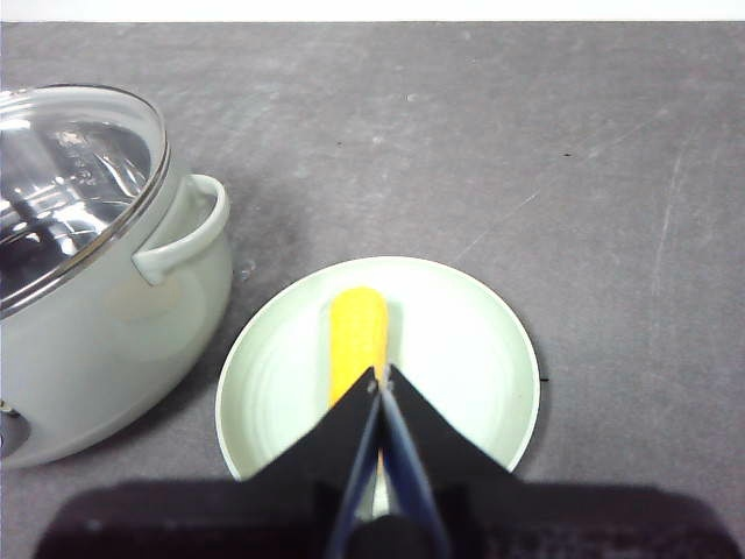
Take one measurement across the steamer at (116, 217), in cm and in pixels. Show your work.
Physical size ≈ 22.7 cm
Edges: (116, 89), (116, 432)
Size in pixels = 432 - 89 = 343 px
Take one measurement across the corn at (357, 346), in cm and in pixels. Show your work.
Physical size ≈ 3.7 cm
Edges: (330, 346), (387, 346)
Size in pixels = 387 - 330 = 57 px
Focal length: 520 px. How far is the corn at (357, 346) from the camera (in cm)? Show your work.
Distance = focal length * physical size / size in pixels = 520 * 3.7 / 57 = 33.8 cm
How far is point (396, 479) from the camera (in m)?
0.103
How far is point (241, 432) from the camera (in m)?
0.327
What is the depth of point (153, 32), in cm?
80.6
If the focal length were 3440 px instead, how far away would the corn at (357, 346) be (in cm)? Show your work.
Distance = focal length * physical size / size in pixels = 3440 * 3.7 / 57 = 223.3 cm
